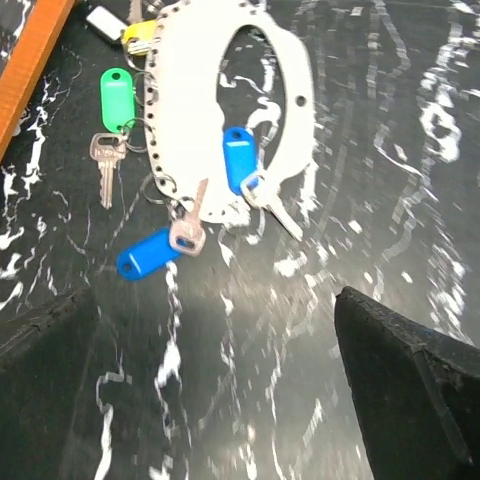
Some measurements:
Going from the top of the image toward the bottom, which do you get to later: the blue plastic key tag @ (x=145, y=257) or the green key @ (x=115, y=80)?
Options: the blue plastic key tag | the green key
-> the blue plastic key tag
Which side edge of the image, right or left, would the blue plastic key tag @ (x=145, y=257) reach first if pushed sideways along the shortest route out?
Options: right | left
-> left
Measured horizontally, which side edge of the photo is a longer distance from the green key @ (x=115, y=80): left or right?
Options: right | left
-> right
After flipping this image so top swaps with bottom, is the green key @ (x=115, y=80) on the right or left?
Options: right | left
-> left
